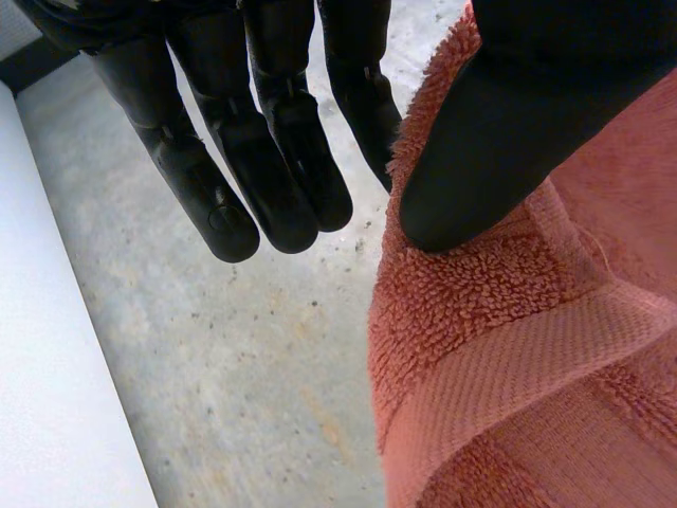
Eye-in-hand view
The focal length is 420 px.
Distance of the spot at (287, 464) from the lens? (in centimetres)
Roughly 49.1 cm.
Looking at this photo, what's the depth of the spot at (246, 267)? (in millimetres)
The camera is 624 mm from the spot at (246, 267).
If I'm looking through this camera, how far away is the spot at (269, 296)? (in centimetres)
Around 59.3 cm.
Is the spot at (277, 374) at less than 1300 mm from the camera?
Yes
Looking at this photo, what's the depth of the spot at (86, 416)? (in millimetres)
Looks like 516 mm.
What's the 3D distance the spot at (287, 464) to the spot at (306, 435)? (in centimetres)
Close to 3.9 cm.
